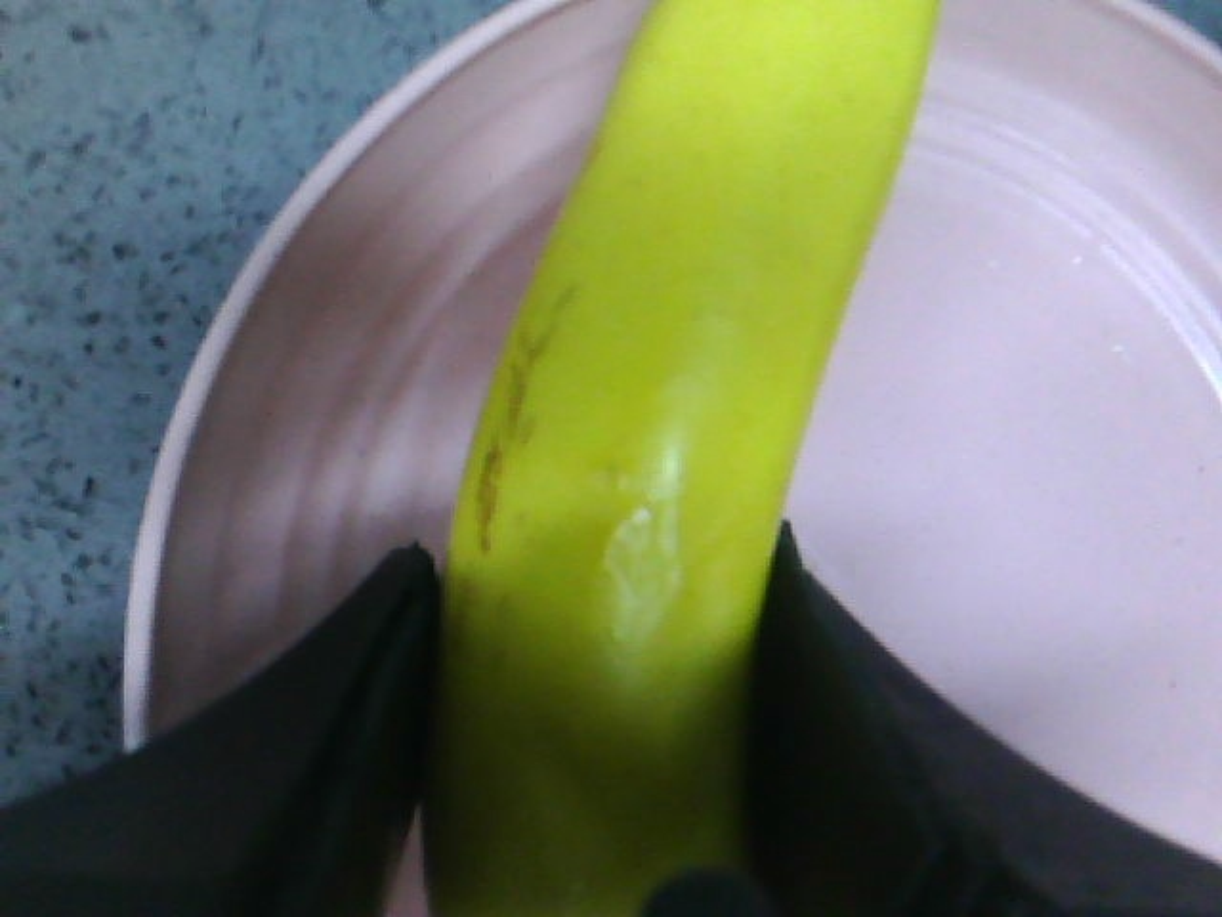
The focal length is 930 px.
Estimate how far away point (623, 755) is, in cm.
10.1
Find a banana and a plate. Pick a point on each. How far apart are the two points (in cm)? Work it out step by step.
Banana: pixel (638, 438), depth ≈ 10.3 cm
Plate: pixel (1007, 495), depth ≈ 15.5 cm
Difference in the image plane ≈ 6.3 cm
Depth difference = 15.5 - 10.3 = 5.2 cm
Distance = sqrt(difference in the image plane^2 + depth difference^2) = sqrt(6.3^2 + 5.2^2) = 8.2 cm
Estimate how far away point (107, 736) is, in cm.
13.3
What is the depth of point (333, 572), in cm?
13.4
